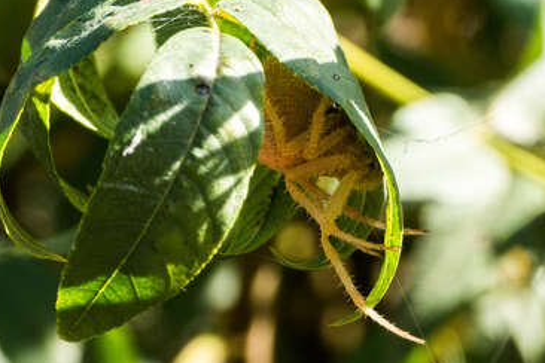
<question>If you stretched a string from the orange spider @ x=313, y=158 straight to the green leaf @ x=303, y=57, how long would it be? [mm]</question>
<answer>23</answer>
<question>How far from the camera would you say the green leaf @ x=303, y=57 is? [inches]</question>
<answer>5.4</answer>
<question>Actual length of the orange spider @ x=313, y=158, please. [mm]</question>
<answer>36</answer>
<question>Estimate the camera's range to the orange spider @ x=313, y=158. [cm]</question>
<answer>15.8</answer>
